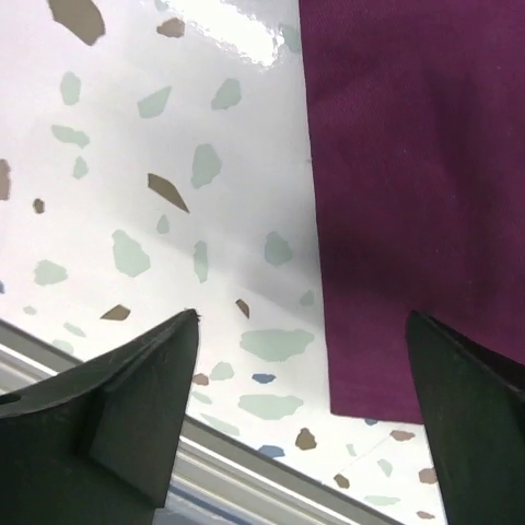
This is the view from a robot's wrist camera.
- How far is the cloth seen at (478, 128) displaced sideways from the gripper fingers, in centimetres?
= 4.9 to the right
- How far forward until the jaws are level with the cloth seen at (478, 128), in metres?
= 0.024
